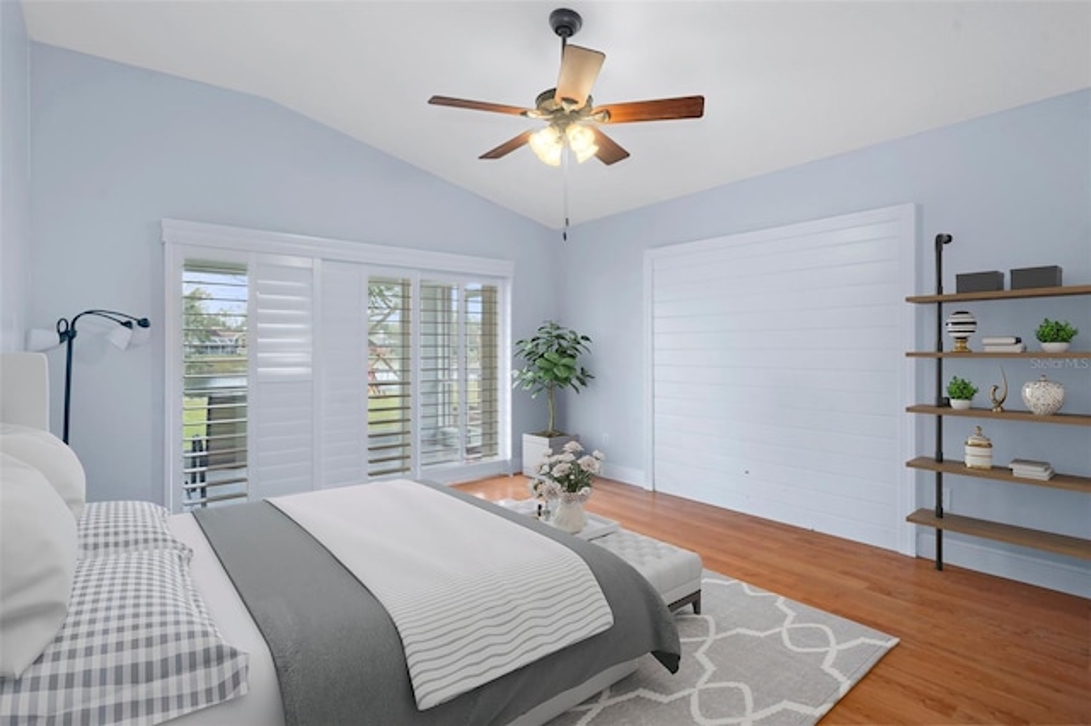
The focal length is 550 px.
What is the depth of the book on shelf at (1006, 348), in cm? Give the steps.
Edge pixels: (982, 350), (1025, 347)
True span ≈ 23.3 cm
Span in pixels = √((1025 − 982)² + (350 − 347)²) = 43 px
Distance = focal length × true span / span in pixels = 550 × 23.3 / 43 = 298.0 cm
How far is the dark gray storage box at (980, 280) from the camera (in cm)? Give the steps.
Edge pixels: (955, 283), (1004, 280)
True span ≈ 26.8 cm
Span in pixels = √((1004 − 955)² + (283 − 280)²) = 49 px
Distance = focal length × true span / span in pixels = 550 × 26.8 / 49 = 300.8 cm
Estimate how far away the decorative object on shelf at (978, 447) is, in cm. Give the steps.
Edge pixels: (979, 426), (978, 469)
True span ≈ 24.0 cm
Span in pixels = √((979 − 978)² + (469 − 426)²) = 43 px
Distance = focal length × true span / span in pixels = 550 × 24.0 / 43 = 307.0 cm
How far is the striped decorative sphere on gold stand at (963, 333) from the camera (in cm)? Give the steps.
Edge pixels: (961, 310), (961, 351)
True span ≈ 23.3 cm
Span in pixels = 351 − 310 = 41 px
Distance = focal length × true span / span in pixels = 550 × 23.3 / 41 = 312.6 cm
